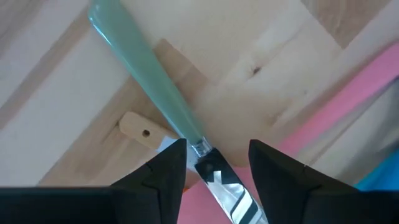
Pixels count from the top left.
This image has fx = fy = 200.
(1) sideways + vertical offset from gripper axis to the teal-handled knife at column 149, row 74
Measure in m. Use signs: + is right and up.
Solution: (-0.039, 0.037)
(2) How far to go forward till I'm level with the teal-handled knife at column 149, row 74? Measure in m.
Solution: 0.020
